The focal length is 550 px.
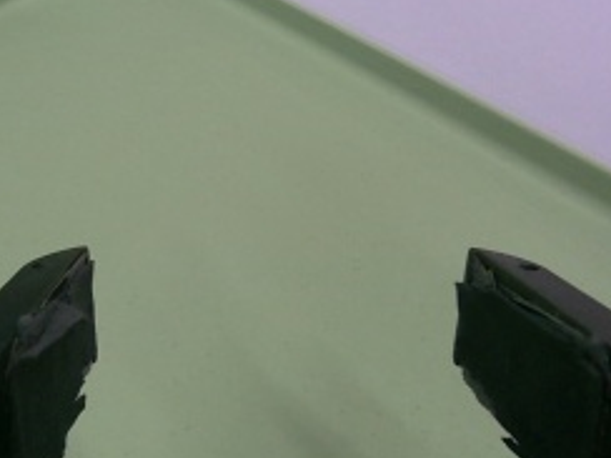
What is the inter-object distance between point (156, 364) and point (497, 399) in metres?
0.112

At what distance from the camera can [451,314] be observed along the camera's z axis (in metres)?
0.183

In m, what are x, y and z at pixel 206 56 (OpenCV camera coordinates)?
(-0.048, -0.083, 0.261)

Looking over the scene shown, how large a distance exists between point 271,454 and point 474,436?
0.058 m

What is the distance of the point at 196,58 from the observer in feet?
0.851

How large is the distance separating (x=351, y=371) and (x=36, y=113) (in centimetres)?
18.0

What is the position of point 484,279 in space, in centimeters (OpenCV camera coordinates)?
(2.9, 0.8, 9.4)

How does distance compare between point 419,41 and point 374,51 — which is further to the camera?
point 419,41

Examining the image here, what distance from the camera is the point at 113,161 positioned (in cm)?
22.0

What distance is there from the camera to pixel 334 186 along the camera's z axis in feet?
0.701

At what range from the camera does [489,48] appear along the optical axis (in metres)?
0.268

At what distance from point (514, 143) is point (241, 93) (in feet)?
0.373

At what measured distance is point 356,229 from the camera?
20.2cm

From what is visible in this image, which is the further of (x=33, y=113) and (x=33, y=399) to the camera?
(x=33, y=113)

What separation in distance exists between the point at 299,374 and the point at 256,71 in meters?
0.147

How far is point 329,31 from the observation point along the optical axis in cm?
25.9

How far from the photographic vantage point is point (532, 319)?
0.083 metres

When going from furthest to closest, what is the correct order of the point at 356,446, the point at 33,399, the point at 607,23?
the point at 607,23 → the point at 356,446 → the point at 33,399

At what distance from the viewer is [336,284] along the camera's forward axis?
18.8cm

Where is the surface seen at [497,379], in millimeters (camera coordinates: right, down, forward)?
(30, 24, 90)

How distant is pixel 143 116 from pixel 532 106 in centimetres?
16.6

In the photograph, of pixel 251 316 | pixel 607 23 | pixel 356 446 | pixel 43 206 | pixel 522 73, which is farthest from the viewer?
pixel 607 23

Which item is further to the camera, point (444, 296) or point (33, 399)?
point (444, 296)
